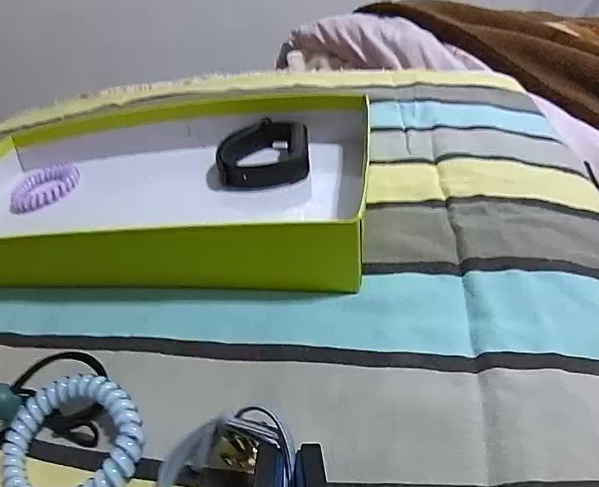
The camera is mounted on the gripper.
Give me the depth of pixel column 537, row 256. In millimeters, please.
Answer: 200mm.
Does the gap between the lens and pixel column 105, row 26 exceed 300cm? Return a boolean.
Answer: False
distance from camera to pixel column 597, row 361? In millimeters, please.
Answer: 152mm.
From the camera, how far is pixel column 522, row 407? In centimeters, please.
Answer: 14.0cm.
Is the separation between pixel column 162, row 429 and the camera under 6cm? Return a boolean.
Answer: False
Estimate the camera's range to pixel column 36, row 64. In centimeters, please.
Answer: 114.2cm.
